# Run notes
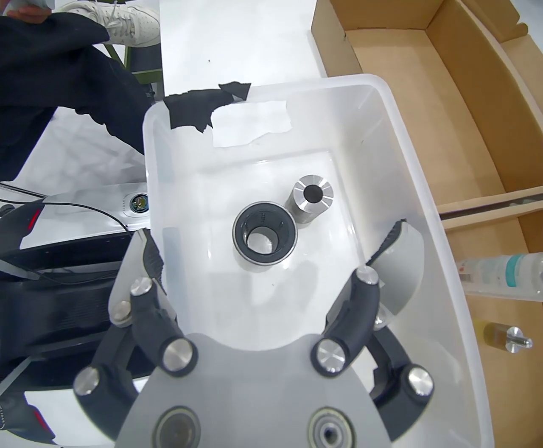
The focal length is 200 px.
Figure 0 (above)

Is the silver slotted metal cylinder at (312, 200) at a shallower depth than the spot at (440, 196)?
yes
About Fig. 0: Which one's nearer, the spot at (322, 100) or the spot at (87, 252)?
spot at (322, 100)
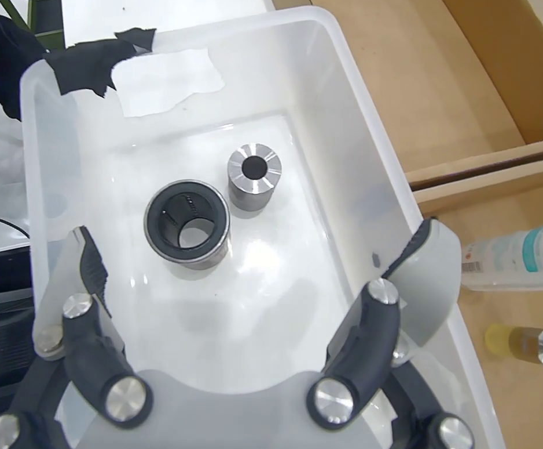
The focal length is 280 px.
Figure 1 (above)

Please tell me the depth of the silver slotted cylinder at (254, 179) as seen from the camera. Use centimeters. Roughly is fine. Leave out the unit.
19
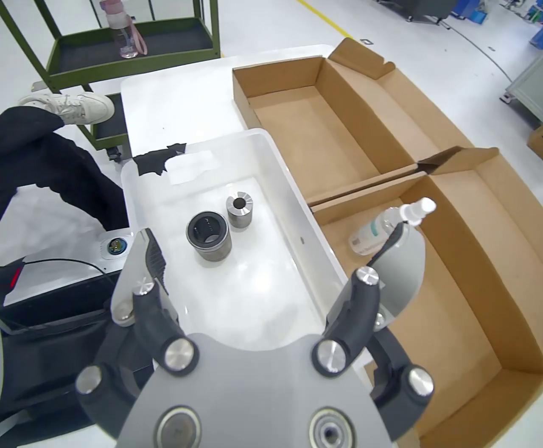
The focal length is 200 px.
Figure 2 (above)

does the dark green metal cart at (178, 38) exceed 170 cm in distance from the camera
no
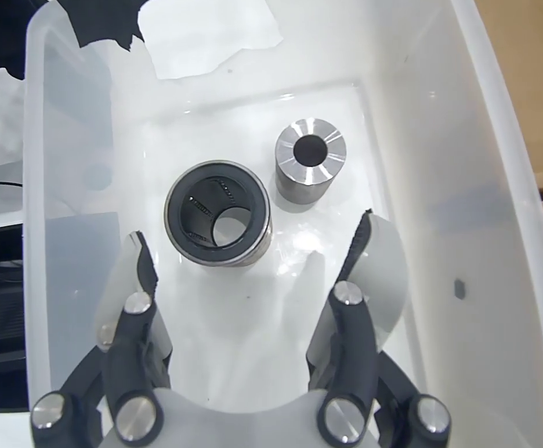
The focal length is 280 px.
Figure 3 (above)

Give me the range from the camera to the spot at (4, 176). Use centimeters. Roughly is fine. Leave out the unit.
45
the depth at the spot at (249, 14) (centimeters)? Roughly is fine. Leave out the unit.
14
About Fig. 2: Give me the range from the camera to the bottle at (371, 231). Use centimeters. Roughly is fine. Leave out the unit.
26
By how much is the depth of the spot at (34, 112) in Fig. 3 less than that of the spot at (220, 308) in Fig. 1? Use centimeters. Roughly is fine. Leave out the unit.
11
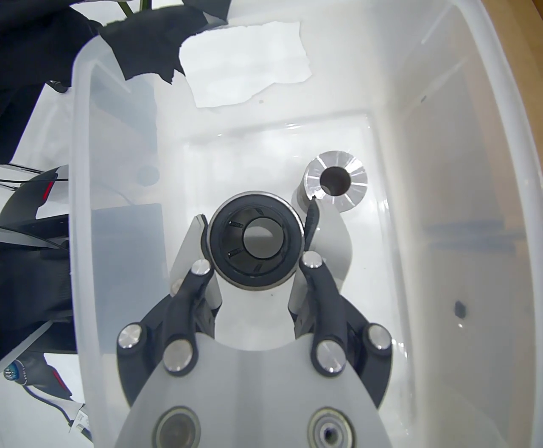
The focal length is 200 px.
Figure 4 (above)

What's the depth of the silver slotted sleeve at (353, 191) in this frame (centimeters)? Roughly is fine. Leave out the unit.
12
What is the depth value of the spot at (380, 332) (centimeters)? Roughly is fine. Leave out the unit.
7
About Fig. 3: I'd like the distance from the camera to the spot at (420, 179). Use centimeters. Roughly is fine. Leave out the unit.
16
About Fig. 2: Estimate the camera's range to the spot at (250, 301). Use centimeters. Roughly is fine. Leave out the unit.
28
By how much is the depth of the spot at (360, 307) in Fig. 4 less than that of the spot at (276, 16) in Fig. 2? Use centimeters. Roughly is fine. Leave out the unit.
176
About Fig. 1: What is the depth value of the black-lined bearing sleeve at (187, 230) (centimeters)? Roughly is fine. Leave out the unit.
23
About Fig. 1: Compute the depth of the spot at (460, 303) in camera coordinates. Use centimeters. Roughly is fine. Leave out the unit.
24
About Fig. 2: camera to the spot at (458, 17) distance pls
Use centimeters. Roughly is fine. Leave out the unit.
268
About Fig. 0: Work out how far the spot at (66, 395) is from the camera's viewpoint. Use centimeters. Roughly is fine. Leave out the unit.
36
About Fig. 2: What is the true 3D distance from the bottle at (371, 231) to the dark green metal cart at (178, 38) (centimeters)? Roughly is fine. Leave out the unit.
116
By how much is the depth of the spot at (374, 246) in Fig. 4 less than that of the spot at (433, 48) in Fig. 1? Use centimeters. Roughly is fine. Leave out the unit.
13
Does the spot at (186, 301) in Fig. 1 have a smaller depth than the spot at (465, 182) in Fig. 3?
no
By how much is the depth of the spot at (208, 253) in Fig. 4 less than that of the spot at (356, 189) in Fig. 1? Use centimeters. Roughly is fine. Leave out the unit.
8
